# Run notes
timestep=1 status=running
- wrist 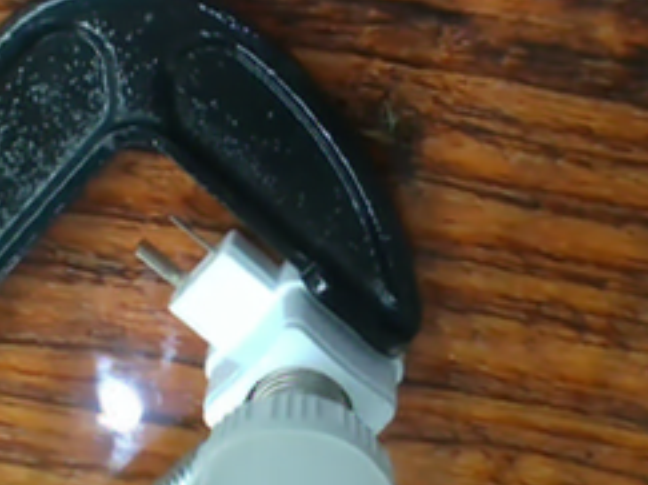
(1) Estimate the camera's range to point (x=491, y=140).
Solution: 33.6 centimetres
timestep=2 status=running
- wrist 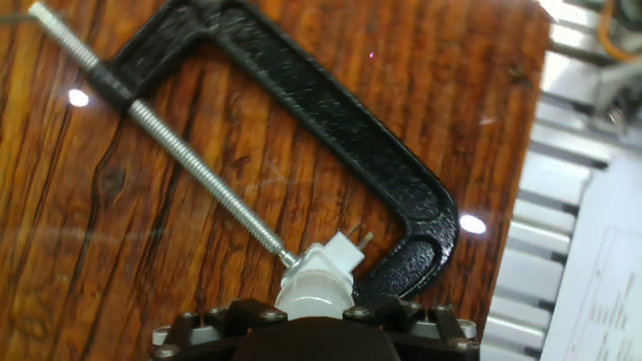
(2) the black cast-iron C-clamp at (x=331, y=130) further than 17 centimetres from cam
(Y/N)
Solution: Y
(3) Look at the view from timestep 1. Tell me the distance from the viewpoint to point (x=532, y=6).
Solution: 32.1 centimetres
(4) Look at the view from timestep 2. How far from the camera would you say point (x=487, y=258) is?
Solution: 36.3 centimetres
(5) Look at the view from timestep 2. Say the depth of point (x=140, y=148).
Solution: 36.3 centimetres
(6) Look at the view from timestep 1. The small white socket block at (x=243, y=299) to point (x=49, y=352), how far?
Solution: 7.0 centimetres
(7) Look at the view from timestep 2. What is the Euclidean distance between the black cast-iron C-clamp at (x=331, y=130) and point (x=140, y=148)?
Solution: 15.3 centimetres
